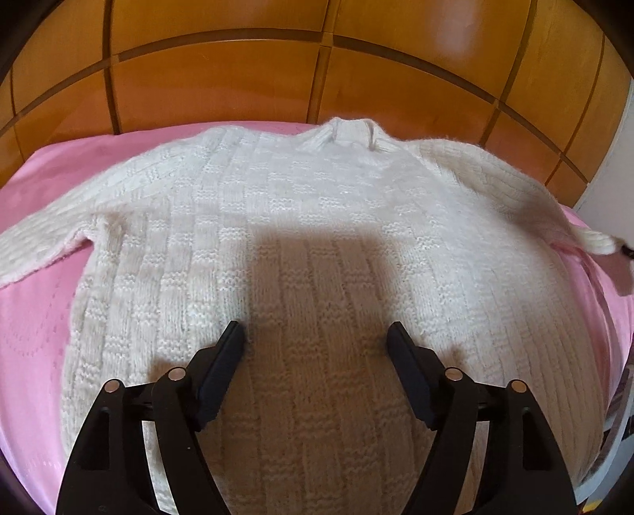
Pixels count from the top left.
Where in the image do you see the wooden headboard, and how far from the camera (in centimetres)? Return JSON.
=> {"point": [222, 83], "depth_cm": 28.2}
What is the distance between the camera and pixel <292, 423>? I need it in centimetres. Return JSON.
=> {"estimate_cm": 8.3}
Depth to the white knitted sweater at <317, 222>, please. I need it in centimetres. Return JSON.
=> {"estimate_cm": 15.8}
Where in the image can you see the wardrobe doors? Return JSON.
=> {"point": null}
